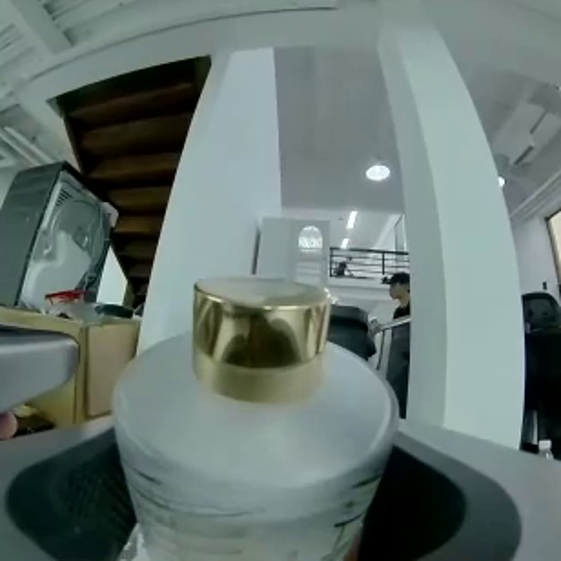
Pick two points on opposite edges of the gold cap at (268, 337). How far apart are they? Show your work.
Actual size: about 2.9 cm
Endpoints: (193, 337), (326, 337)
Size in the image = 326 - 193 = 133 px
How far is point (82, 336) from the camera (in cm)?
67.0
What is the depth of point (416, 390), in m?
0.654
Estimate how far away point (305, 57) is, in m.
3.482
